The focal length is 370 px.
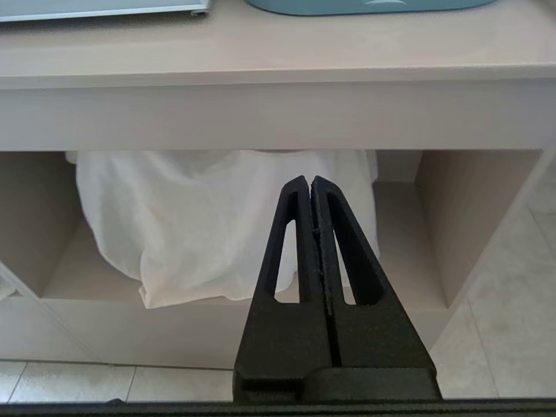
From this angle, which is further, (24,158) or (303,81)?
(24,158)

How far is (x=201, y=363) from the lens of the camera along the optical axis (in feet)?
3.287

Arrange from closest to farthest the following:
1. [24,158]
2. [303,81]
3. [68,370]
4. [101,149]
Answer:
[303,81], [101,149], [24,158], [68,370]

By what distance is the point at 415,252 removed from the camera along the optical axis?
786 mm

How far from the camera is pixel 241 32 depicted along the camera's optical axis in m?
0.405

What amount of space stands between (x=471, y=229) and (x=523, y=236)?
82.2cm

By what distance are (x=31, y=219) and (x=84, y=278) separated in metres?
0.158

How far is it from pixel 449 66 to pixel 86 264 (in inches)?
30.84

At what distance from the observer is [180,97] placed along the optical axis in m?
0.381

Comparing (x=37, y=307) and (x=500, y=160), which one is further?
(x=37, y=307)

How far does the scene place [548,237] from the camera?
1244 millimetres

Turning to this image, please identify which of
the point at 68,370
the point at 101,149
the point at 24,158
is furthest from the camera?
the point at 68,370

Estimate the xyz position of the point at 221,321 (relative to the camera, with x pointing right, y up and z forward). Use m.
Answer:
(-0.120, -0.239, 0.793)

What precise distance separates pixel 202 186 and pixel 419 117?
0.361m

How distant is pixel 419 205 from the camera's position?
855 mm

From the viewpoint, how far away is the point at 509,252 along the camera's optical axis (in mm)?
1200

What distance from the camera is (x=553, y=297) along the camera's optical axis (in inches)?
43.99

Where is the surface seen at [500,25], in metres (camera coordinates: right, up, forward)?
(0.233, 0.191, 0.386)

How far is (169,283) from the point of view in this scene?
721mm

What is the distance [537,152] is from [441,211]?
0.316 m

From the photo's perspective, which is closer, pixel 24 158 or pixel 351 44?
pixel 351 44

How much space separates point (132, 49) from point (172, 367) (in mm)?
905

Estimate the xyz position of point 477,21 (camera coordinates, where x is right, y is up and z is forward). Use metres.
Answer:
(0.214, 0.201, 0.397)
